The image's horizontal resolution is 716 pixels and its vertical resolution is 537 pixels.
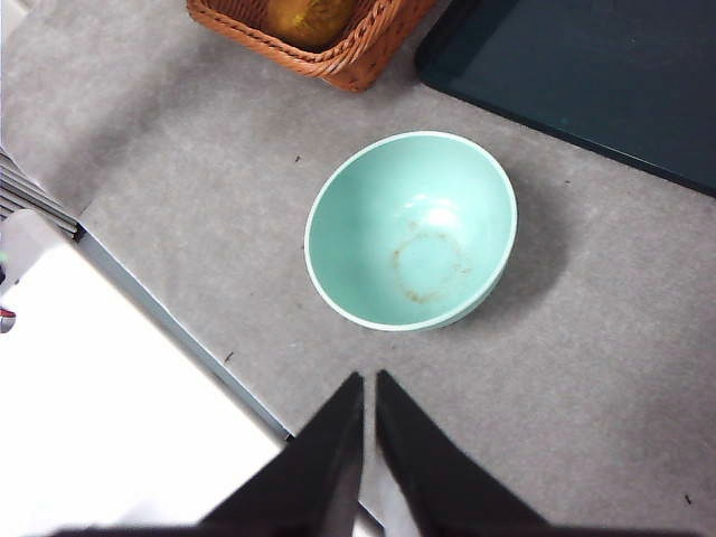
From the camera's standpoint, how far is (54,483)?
0.358 meters

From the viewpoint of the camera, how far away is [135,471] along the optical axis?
0.339 m

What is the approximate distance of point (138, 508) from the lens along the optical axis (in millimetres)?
329

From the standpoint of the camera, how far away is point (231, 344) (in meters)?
0.352

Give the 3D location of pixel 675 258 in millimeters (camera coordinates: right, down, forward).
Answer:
(167, -4, 276)

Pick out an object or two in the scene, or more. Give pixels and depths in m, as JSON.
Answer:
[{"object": "tan-brown fruit", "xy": [304, 17], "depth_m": 0.383}]

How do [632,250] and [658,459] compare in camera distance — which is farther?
[632,250]

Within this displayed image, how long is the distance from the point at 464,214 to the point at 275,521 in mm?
272

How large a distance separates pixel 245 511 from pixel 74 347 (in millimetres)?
394

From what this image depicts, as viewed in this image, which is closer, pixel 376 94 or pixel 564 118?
pixel 564 118

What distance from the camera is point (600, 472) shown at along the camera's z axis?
0.825 ft

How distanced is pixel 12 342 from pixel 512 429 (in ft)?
1.332

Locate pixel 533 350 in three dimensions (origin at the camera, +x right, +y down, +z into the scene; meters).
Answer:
(0.093, 0.047, 0.283)

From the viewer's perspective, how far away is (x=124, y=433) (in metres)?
0.353

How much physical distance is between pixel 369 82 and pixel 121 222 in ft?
0.791

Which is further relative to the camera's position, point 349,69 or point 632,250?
point 349,69

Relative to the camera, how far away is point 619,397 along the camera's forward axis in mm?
261

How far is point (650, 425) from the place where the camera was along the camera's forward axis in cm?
25.1
